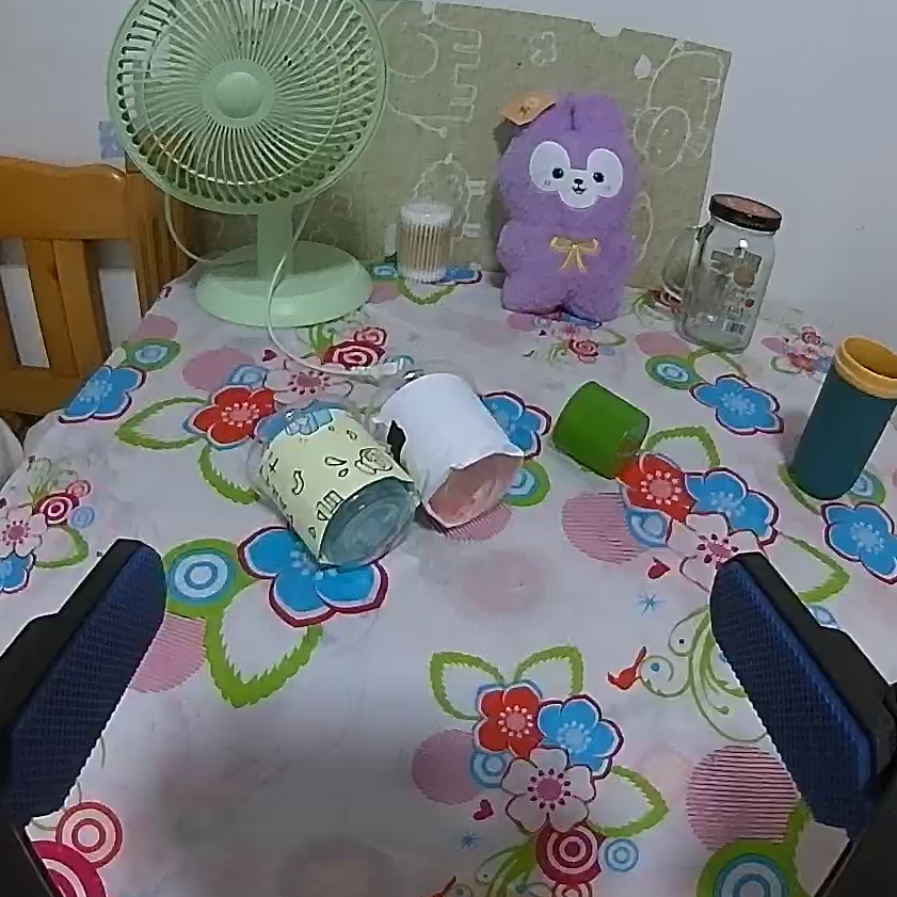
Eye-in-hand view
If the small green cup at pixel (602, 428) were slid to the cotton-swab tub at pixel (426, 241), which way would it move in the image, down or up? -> Up.
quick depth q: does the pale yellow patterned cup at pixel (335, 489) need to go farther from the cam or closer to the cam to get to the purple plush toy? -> Farther.
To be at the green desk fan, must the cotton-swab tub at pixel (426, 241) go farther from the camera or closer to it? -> Closer.
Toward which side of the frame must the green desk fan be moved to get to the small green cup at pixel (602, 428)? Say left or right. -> Right.
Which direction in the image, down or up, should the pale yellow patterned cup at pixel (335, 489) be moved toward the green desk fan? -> Up.
